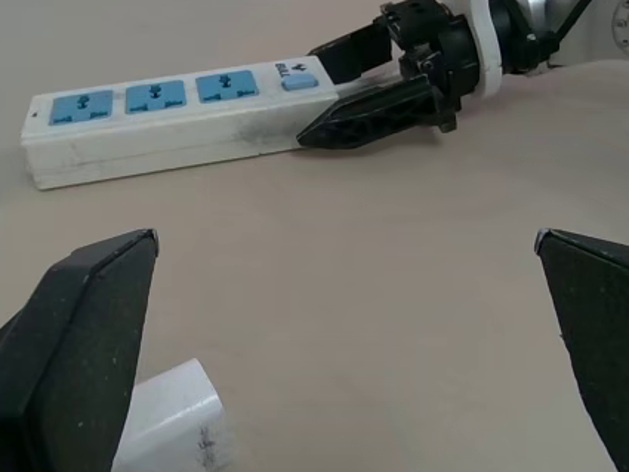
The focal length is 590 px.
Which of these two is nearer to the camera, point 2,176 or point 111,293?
point 111,293

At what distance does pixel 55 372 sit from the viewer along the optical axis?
6.3 cm

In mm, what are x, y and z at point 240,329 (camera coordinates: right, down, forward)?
(-33, 40, 256)

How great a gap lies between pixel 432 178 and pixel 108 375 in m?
0.274

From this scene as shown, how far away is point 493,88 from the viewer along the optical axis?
0.324m

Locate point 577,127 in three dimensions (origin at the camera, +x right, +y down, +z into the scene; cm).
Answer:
(16.1, -6.7, 36.2)

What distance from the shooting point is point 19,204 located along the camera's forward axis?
328 millimetres

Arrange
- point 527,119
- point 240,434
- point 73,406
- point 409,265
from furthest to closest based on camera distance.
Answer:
point 527,119
point 409,265
point 240,434
point 73,406

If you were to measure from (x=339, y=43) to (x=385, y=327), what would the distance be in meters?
0.184

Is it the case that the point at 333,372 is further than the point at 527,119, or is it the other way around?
the point at 527,119

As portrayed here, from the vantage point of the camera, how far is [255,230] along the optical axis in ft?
0.996

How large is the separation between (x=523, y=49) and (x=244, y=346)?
22.4 cm

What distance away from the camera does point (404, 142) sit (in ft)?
1.165

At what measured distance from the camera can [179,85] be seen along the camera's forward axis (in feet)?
1.121

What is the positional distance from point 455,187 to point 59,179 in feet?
0.730

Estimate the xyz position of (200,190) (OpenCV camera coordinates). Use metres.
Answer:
(-0.065, -0.026, 0.331)

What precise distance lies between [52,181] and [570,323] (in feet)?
0.997

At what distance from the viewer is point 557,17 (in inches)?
12.63

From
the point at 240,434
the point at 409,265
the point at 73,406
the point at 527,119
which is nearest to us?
the point at 73,406

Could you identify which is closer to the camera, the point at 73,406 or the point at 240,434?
the point at 73,406

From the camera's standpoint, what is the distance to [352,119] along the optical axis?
0.321 meters

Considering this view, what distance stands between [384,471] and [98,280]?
0.160m

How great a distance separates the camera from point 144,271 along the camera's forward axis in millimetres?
96
